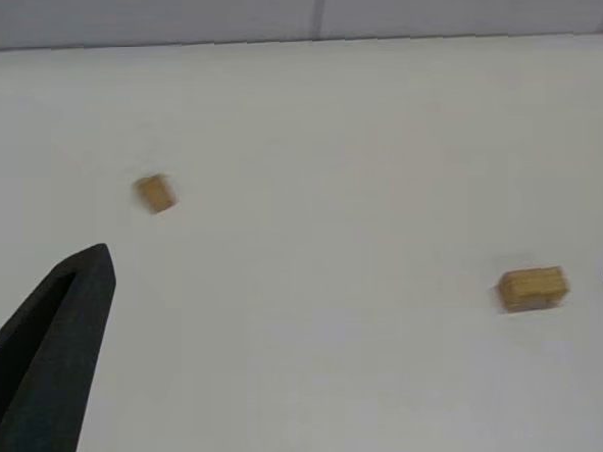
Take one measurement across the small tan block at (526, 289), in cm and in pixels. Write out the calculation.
True size ≈ 6.7 cm
Edge pixels: (498, 293), (566, 285)
Size in the image = sqrt((566 - 498)^2 + (293 - 285)^2) = 68 px
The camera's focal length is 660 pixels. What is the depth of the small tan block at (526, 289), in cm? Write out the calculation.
Distance from the camera = focal length * true size / size in the image = 660 * 6.7 / 68 = 65.0 cm
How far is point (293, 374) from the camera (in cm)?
62.0
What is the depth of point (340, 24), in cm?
80.7
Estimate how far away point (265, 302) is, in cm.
65.2
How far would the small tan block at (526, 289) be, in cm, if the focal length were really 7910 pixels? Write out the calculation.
Distance from the camera = focal length * true size / size in the image = 7910 * 6.7 / 68 = 779.4 cm
